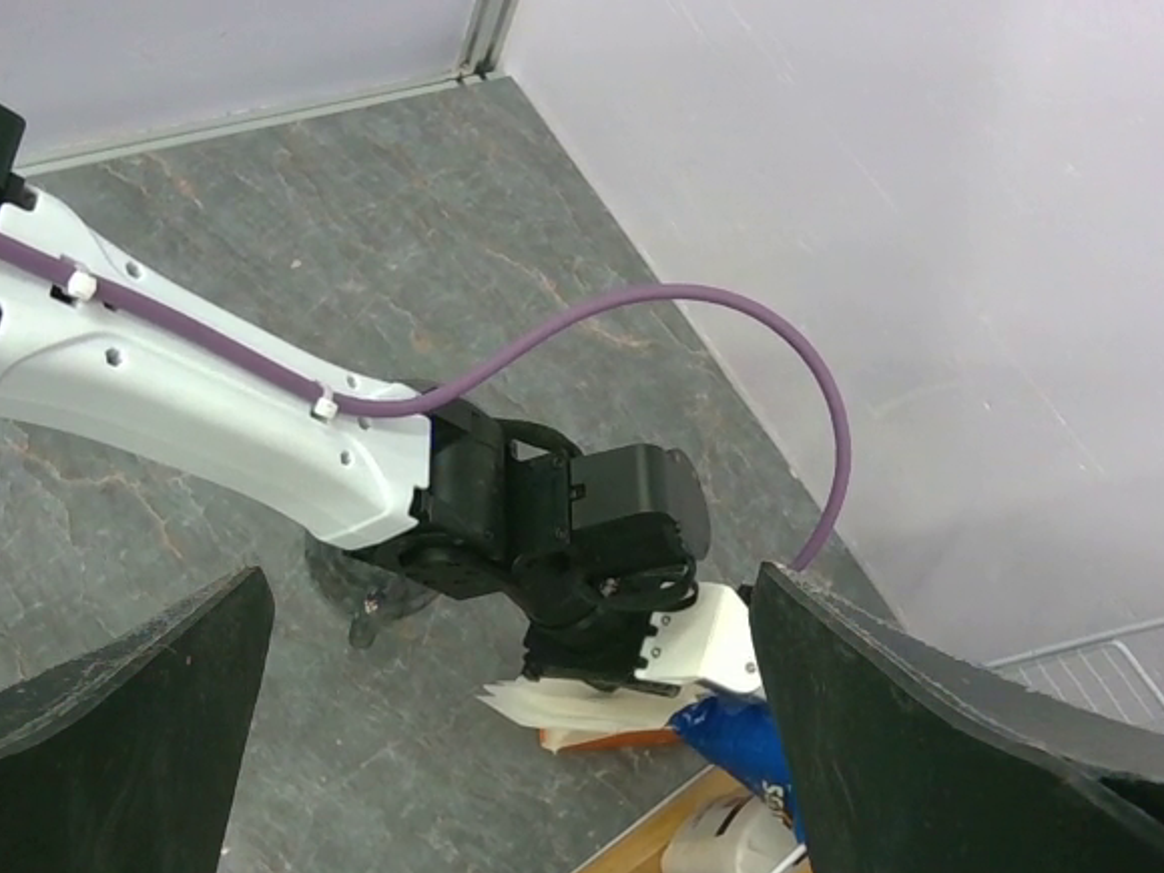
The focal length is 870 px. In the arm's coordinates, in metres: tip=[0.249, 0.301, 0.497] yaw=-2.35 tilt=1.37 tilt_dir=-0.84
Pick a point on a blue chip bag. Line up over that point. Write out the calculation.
Blue chip bag: pixel (727, 727)
Spot straight below the gripper: (284, 840)
Offset right in the picture: about 0.207 m
Offset up in the picture: about 0.042 m
Picture right, in the arm's axes = (cos(yaw), sin(yaw)) = (cos(-2.35), sin(-2.35)) = (-0.703, -0.711)
Picture up, in the arm's axes = (-sin(yaw), cos(yaw)) = (0.711, -0.703)
Move = offset right * picture right + offset up * picture up = 0.207 * (-0.703, -0.711) + 0.042 * (0.711, -0.703) = (-0.116, -0.177) m
Goal = tip + move = (0.249, 0.301) + (-0.116, -0.177) = (0.133, 0.124) m
Length of the move = sqrt((-0.116)^2 + (-0.177)^2) = 0.212 m
Lined up before moving (within 0.02 m)? 0.212 >= 0.02, so no
